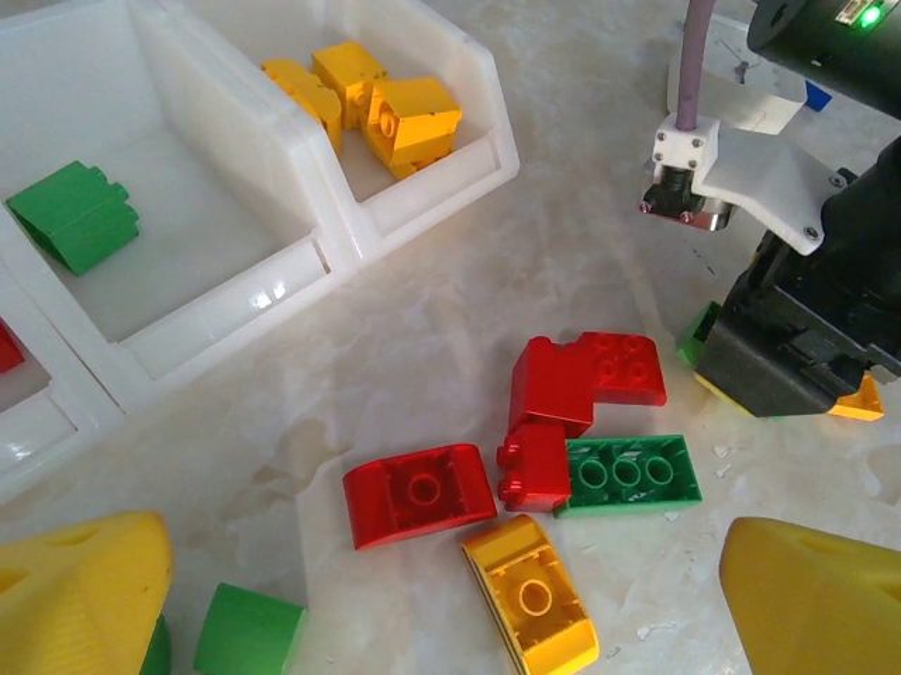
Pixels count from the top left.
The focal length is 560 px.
[request] Measure how far the red curved brick located at 420,491 and the yellow brick located at 534,598 are from each other. Answer in cm. Return JSON.
[reply] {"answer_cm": 6.1}
[request] Give me a length estimate for the red curved brick located at 420,491. Answer in cm. Return JSON.
[reply] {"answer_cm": 6.0}
[request] For my lab report, what is the width of the red curved brick located at 420,491? Answer in cm. Return JSON.
[reply] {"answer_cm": 3.4}
